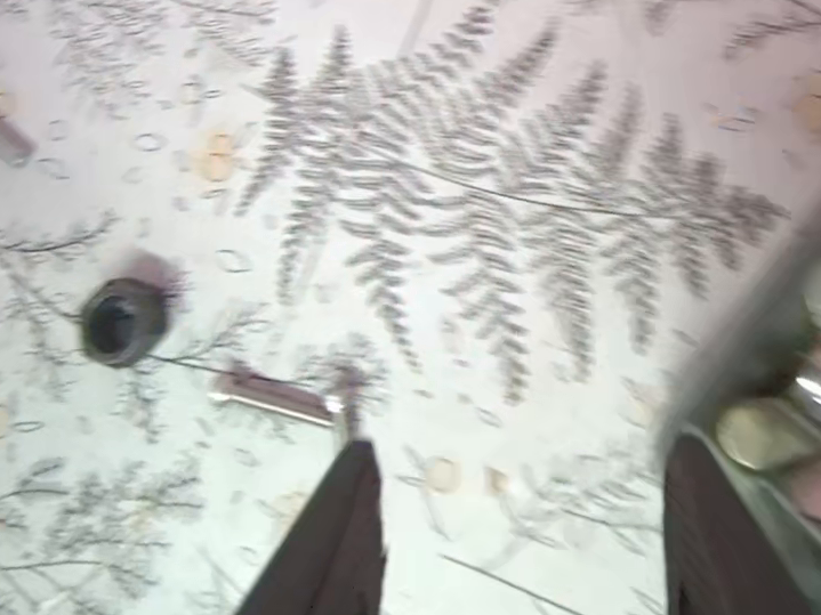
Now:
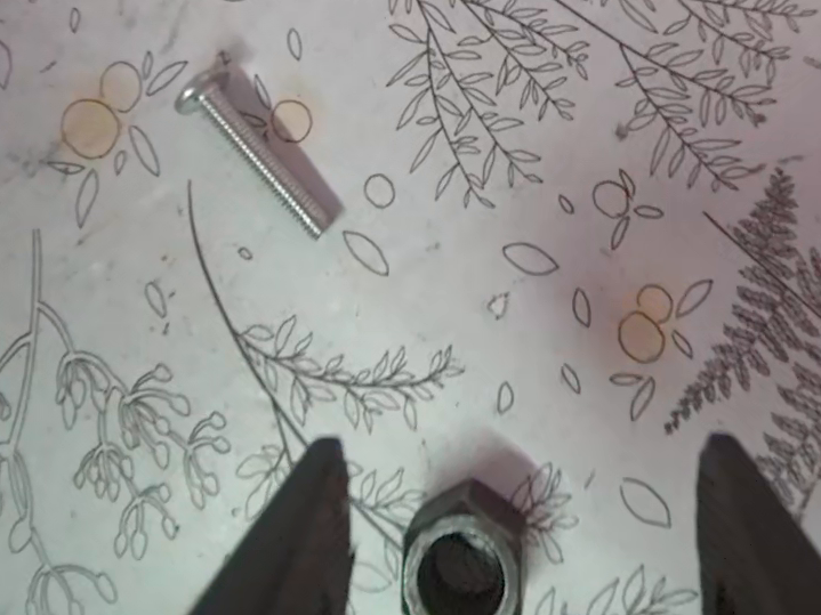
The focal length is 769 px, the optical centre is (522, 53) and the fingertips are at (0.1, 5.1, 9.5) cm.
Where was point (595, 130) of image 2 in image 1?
[176, 57]
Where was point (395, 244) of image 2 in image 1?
[70, 158]
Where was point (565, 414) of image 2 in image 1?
[180, 225]
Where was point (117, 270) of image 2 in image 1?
out of view
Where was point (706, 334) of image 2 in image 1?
[253, 154]
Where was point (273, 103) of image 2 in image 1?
out of view
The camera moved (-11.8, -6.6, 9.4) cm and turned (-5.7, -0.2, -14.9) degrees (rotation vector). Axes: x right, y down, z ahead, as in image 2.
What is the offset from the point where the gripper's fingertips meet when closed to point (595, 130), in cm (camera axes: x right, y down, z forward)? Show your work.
Same point in image 1: (176, 57)
Lens distortion: small
Without the rotation = (176, 57) rotated by (5.7, 0.2, 14.9) degrees = (196, -109)
Disparity in x = 196 - 595 = -399 px
Pixels from centre = 196 - 522 = -326 px
Depth = (focal length * move right - pixels from centre * move ahead) / disparity = (769 * (-11.8) - (-326) * 9.4) / (-399) = (-9074.2 - (-3064.4)) / (-399) = -6009.8 / (-399) = 15.1 cm
Right of the camera = (x - centre x) * depth / focal length = (595 - 522) * 15.1 / 769 = 1.4 cm
Down from the camera = (y - centre y) * depth / focal length = (130 - 53) * 15.1 / 769 = 1.5 cm
From the fingertips = (right, down, depth) - fingertips = (1.4, 1.5, 15.1) - (0.1, 5.1, 9.5) = (1.3, -3.6, 5.6) cm
Would closing now pinch that exact spot? no
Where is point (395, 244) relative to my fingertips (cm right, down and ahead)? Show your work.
Same point in image 1: (70, 158)
Lens distortion: small
Without the rotation = (70, 158) rotated by (5.7, 0.2, 14.9) degrees = (72, -37)
Disparity in x = 72 - 395 = -323 px
Pixels from centre = 72 - 522 = -450 px
Depth = (focal length * move right - pixels from centre * move ahead) / disparity = (769 * (-11.8) - (-450) * 9.4) / (-323) = (-9074.2 - (-4230)) / (-323) = -4844.2 / (-323) = 15.0 cm
Right of the camera ≈ -2.5 cm
Down from the camera ≈ 3.5 cm
From the fingertips = (right, down, depth) - fingertips = (-2.5, 3.5, 15.0) - (0.1, 5.1, 9.5) = (-2.6, -1.6, 5.5) cm
Would closing now pinch that exact spot? no
